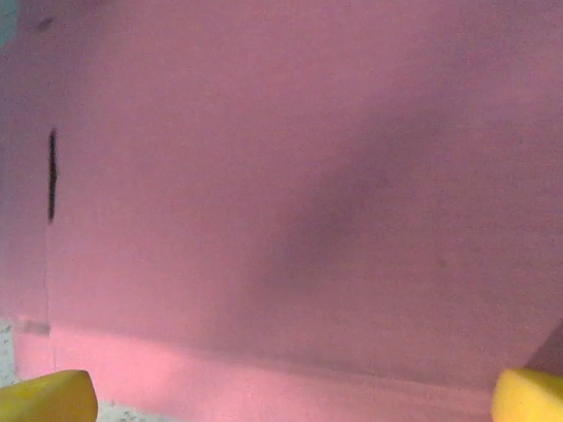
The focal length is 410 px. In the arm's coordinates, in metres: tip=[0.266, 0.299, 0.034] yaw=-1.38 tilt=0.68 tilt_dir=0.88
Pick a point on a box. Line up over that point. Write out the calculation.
Box: pixel (317, 175)
Going straight down, the gripper lands at: (333, 366)
Error right in the image ≈ -0.003 m
Error up in the image ≈ 0.055 m
Image right, in the arm's axes = (cos(yaw), sin(yaw)) = (cos(-1.38), sin(-1.38)) = (0.190, -0.982)
Image up, in the arm's axes = (-sin(yaw), cos(yaw)) = (0.982, 0.190)
Move = error right × image right + error up × image up = -0.003 × (0.190, -0.982) + 0.055 × (0.982, 0.190) = (0.053, 0.013) m
Target = tip + move = (0.266, 0.299) + (0.053, 0.013) = (0.319, 0.312) m
Length of the move = √(0.053² + 0.013²) = 0.055 m
Already lined up (within 0.02 m)? 0.055 ≥ 0.02, so no
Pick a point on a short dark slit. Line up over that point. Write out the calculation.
Short dark slit: pixel (52, 175)
Going straight down, the gripper lands at: (333, 366)
Error right in the image ≈ -0.129 m
Error up in the image ≈ 0.069 m
Image right, in the arm's axes = (cos(yaw), sin(yaw)) = (cos(-1.38), sin(-1.38)) = (0.190, -0.982)
Image up, in the arm's axes = (-sin(yaw), cos(yaw)) = (0.982, 0.190)
Move = error right × image right + error up × image up = -0.129 × (0.190, -0.982) + 0.069 × (0.982, 0.190) = (0.043, 0.140) m
Target = tip + move = (0.266, 0.299) + (0.043, 0.140) = (0.309, 0.439) m
Length of the move = √(0.043² + 0.140²) = 0.146 m
Already lined up (within 0.02 m)? 0.146 ≥ 0.02, so no
